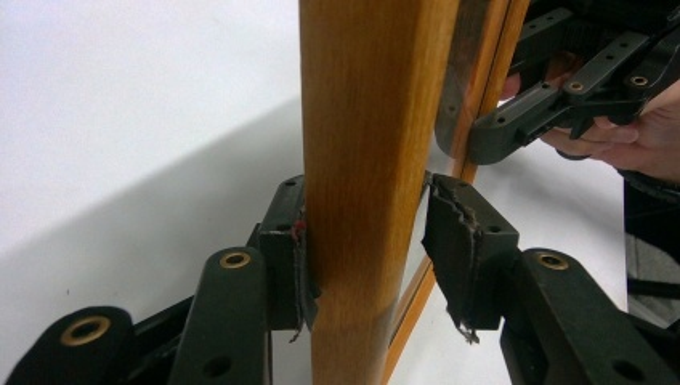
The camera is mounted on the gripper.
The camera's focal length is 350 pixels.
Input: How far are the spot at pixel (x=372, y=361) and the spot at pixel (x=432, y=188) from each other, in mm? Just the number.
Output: 48
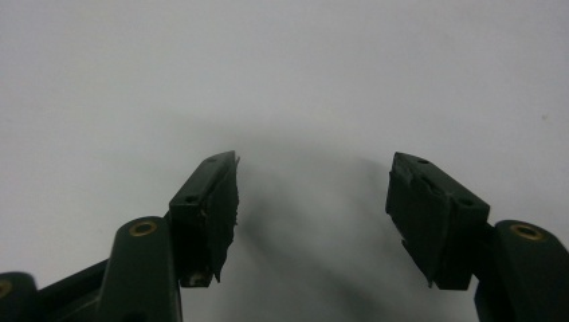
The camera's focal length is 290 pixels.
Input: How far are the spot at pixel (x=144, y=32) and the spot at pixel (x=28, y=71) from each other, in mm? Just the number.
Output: 64
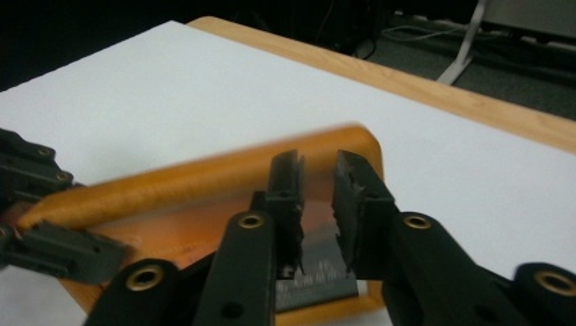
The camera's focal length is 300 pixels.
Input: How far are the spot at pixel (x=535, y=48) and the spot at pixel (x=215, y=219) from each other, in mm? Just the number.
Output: 2369
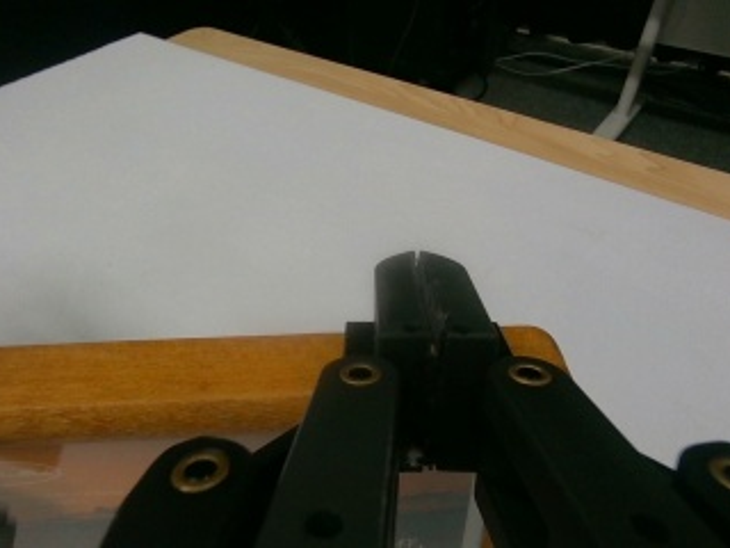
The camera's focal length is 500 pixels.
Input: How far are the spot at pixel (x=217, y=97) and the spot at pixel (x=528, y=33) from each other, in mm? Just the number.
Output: 2069
